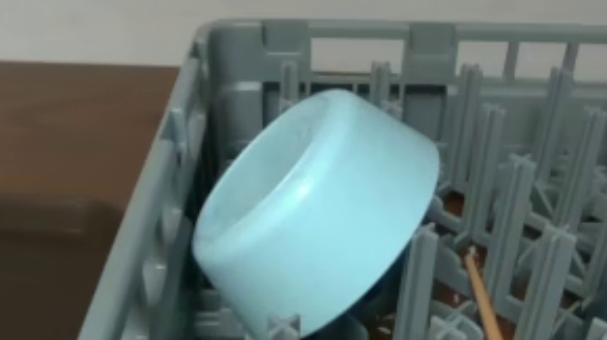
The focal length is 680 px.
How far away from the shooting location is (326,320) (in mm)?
257

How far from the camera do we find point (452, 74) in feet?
1.467

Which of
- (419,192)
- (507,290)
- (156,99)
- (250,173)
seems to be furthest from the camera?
(156,99)

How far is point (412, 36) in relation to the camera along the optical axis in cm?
43.9

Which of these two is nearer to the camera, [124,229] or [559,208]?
[124,229]

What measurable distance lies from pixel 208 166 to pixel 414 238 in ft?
0.579

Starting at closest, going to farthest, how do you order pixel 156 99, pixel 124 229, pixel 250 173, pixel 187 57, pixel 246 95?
pixel 124 229
pixel 250 173
pixel 187 57
pixel 246 95
pixel 156 99

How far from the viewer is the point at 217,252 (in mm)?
270

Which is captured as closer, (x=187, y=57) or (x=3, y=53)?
(x=187, y=57)

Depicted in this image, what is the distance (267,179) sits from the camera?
280mm

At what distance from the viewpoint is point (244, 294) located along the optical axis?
26.9 centimetres

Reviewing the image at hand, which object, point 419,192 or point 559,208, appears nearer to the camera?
point 419,192

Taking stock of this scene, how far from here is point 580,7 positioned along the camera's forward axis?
0.580 meters

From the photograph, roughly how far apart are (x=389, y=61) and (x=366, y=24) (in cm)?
3.4

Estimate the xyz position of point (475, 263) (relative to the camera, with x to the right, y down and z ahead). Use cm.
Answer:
(9.6, 5.2, 37.8)

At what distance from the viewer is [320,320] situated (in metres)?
0.257

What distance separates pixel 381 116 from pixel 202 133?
0.123m

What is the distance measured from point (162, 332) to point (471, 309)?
0.491 feet

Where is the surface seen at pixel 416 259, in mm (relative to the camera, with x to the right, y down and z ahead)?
(43, 34, 261)

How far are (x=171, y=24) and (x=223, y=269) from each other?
15.02 inches

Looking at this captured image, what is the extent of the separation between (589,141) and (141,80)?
36.7cm

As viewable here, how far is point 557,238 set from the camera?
26.0cm

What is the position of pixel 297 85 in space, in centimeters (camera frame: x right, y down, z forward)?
(-0.4, -5.6, 45.1)
